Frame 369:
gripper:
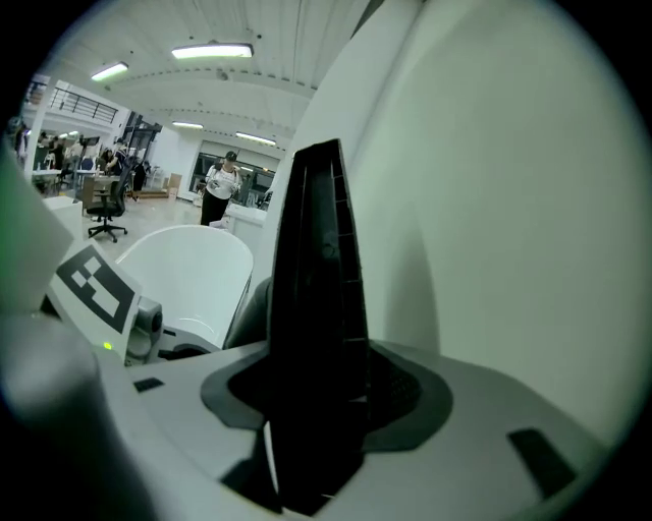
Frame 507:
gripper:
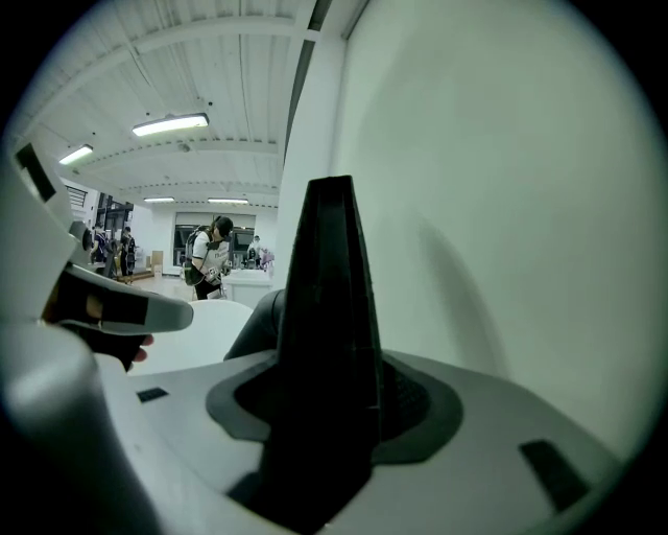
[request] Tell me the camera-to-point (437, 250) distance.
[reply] 5.1 inches
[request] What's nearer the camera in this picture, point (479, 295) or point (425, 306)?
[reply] point (479, 295)
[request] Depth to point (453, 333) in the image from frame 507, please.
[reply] 4.1 inches
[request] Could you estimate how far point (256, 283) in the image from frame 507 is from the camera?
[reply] 56.6 inches
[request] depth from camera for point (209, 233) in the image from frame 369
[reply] 36.6 inches
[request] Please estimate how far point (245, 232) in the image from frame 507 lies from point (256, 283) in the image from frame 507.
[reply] 198.2 inches
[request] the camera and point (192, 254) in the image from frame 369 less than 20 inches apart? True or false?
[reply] false
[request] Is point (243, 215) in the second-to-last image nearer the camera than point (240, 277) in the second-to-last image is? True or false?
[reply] false
